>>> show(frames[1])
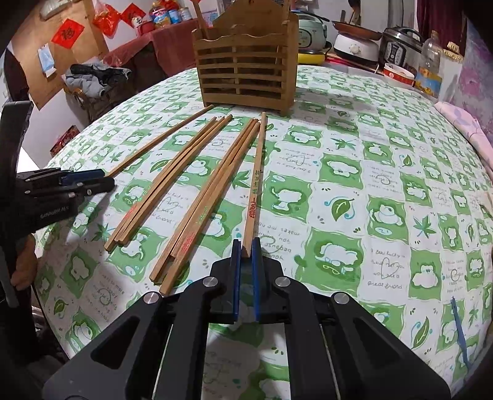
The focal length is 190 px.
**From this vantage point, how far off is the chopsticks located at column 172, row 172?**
roughly 7.0 in

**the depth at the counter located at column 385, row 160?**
roughly 6.8 in

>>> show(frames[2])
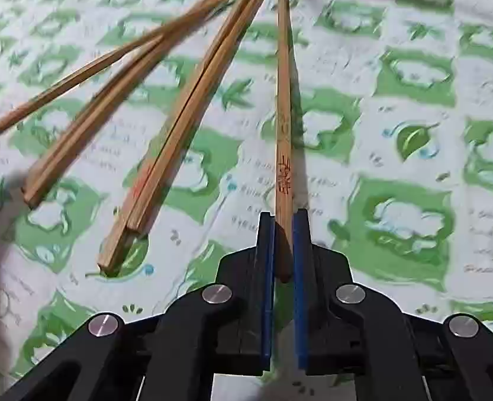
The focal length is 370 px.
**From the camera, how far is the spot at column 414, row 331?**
roughly 2.7 in

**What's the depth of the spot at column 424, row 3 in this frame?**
roughly 8.3 in

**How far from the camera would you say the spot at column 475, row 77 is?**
roughly 6.6 in

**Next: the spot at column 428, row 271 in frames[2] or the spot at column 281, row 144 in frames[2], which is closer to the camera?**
the spot at column 428, row 271 in frames[2]

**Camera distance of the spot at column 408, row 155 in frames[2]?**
roughly 5.8 in

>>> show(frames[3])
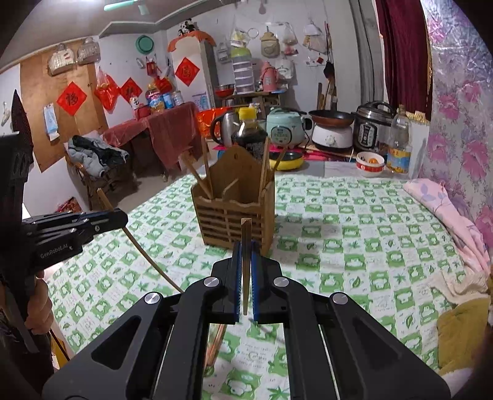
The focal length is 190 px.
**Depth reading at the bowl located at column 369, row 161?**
roughly 25.0 in

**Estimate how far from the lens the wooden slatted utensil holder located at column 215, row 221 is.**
roughly 14.1 in

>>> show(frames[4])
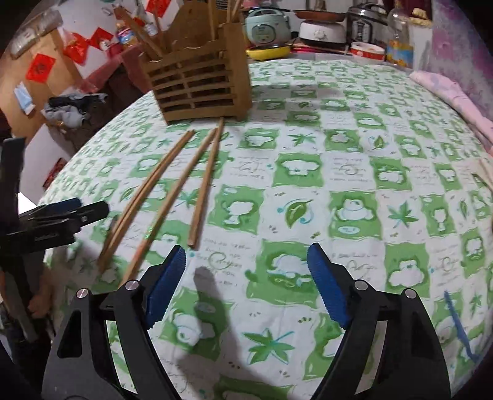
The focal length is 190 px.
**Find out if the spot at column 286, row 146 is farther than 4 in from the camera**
yes

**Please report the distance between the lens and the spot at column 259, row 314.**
roughly 3.9 in

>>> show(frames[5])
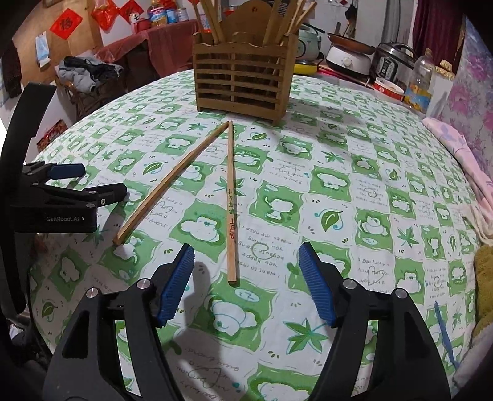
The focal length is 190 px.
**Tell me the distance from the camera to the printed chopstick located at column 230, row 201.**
roughly 6.3 in

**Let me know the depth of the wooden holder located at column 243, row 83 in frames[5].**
roughly 9.2 in

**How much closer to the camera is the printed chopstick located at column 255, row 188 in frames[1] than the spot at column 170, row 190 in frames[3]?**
21.3 in

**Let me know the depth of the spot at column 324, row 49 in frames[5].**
roughly 29.1 in

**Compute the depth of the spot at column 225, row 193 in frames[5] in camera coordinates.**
roughly 6.7 in

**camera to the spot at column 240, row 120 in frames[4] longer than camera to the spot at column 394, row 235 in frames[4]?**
yes

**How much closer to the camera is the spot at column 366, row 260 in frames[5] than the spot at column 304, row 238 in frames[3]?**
10.4 in

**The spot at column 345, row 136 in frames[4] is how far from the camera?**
roughly 7.3 in

